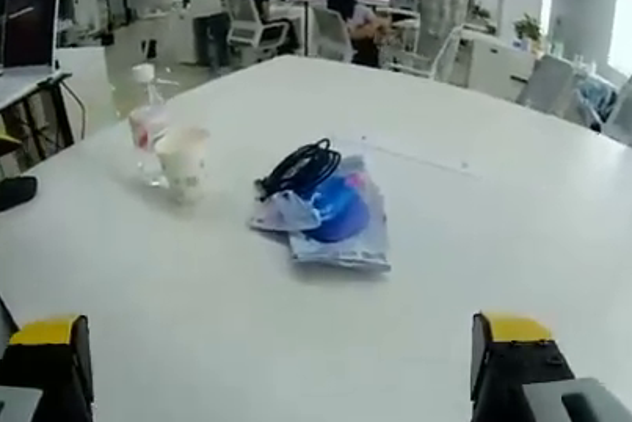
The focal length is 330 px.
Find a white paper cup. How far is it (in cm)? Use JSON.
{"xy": [181, 151], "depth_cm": 39.4}
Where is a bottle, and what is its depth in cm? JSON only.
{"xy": [149, 120], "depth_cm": 42.5}
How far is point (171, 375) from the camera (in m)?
0.234
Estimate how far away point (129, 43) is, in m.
4.824
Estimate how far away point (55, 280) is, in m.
0.311
